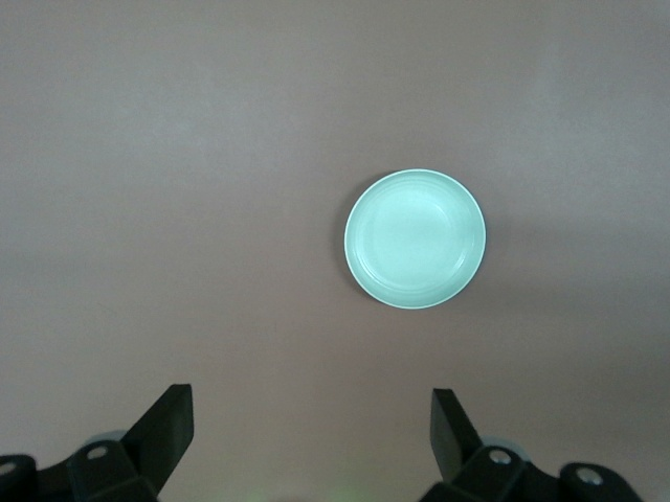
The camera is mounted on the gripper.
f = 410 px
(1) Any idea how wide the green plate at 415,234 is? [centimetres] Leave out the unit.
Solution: 19.8
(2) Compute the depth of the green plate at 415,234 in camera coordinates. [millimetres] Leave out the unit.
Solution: 591
